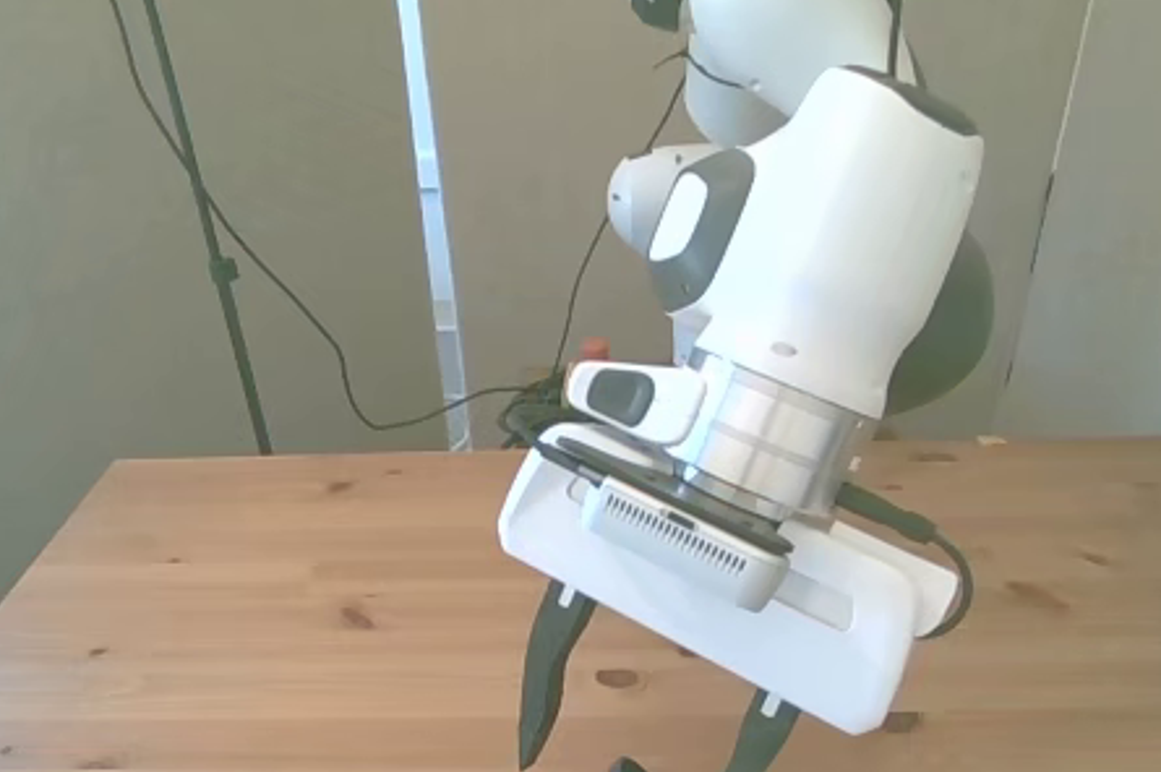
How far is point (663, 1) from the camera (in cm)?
76.1
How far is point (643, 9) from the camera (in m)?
0.777
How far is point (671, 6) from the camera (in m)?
0.764
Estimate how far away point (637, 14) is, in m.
0.788
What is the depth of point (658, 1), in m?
0.763
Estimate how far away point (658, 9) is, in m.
0.771
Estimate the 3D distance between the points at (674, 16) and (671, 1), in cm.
1.7
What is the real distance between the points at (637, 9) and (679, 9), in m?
0.034
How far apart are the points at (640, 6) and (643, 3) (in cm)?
0.4
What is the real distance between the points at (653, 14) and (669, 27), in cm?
2.0
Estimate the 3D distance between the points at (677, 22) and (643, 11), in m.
0.027
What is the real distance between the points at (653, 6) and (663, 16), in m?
0.012
